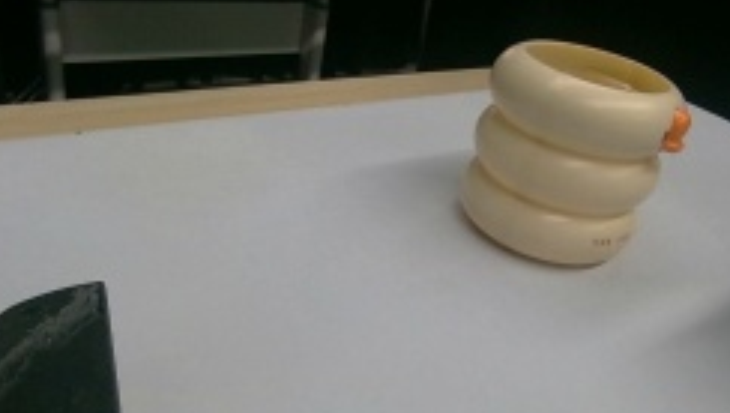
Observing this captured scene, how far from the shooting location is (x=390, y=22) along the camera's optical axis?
2484 millimetres

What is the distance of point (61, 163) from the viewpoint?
36.2 centimetres

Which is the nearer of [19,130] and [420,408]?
[420,408]

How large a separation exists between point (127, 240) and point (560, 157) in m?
0.22

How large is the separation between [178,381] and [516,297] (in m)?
0.17

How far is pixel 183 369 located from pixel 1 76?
4.335 ft

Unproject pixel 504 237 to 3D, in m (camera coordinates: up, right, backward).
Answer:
(-0.017, 0.076, -0.353)

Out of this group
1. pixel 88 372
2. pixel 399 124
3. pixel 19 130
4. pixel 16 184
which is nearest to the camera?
pixel 88 372

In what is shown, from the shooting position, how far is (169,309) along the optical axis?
0.898 feet

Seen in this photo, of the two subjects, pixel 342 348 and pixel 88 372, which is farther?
pixel 342 348

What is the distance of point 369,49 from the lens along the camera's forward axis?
2506 mm

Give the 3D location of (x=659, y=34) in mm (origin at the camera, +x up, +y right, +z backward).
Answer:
(296, 509, -1141)

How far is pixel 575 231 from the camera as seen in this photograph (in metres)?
0.34

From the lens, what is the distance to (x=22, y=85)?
5.216 ft

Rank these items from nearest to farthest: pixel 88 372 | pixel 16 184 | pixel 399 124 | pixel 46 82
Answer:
pixel 88 372
pixel 16 184
pixel 399 124
pixel 46 82

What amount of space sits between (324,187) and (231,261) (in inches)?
3.79

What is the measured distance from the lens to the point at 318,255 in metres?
0.33

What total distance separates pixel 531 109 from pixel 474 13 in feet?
4.75

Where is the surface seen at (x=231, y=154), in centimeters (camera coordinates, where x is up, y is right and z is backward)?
(3.2, -8.2, -40.6)

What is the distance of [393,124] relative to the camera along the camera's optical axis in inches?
19.41

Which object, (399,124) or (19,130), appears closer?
(19,130)

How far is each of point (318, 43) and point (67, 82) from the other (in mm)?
694

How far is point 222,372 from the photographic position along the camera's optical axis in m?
0.25
